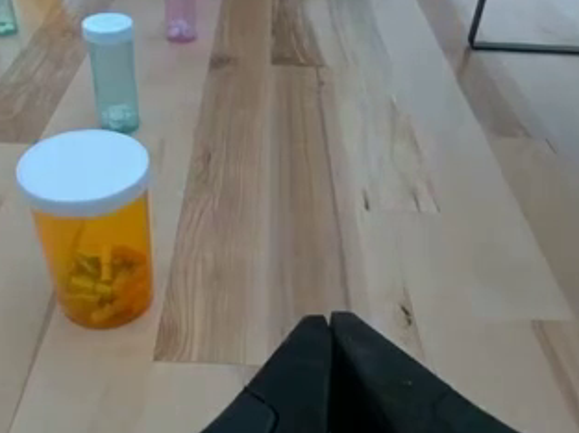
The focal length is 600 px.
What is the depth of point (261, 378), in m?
0.078
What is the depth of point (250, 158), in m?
0.336
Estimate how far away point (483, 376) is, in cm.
23.1
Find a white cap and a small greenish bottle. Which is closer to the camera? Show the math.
White cap: at (86, 169), depth ≈ 20.6 cm
Small greenish bottle: at (106, 24), depth ≈ 31.1 cm
Comparison: 20.6 < 31.1
Closer to the camera: white cap
